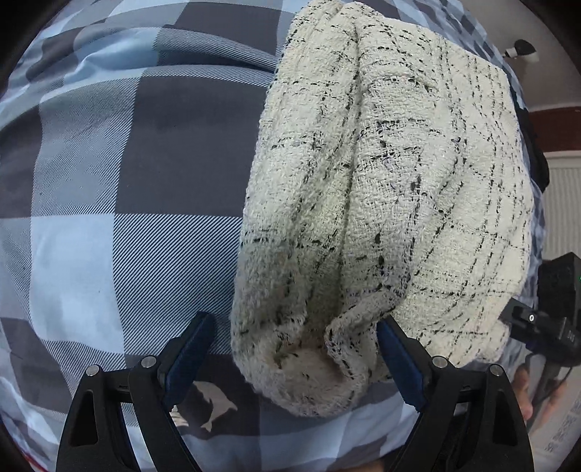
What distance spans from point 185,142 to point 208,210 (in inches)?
1.34

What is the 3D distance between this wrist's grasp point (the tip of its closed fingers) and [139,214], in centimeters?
9.8

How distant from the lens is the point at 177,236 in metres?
0.087

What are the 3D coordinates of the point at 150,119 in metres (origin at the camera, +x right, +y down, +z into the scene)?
(-0.068, -0.061, 0.076)

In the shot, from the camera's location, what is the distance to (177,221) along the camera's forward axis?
0.283 ft

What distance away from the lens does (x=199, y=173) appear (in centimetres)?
8.7

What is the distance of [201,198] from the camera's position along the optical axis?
3.49 inches

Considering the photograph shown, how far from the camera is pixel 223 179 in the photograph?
3.58 inches

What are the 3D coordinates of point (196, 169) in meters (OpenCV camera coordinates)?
(-0.042, -0.035, 0.086)

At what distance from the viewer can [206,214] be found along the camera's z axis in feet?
0.297

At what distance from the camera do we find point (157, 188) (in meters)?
0.081

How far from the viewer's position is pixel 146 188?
0.079 m

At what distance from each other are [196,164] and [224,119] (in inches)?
1.01

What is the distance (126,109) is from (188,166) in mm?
52

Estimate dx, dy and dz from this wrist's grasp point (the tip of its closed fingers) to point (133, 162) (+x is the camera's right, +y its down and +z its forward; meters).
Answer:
(-0.072, -0.074, -0.055)

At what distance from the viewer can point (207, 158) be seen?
0.286ft

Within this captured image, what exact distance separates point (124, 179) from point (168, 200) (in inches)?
1.01

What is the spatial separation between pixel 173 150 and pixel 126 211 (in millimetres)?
34

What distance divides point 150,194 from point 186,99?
0.163ft

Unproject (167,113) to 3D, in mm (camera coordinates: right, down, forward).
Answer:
(-60, -64, 78)
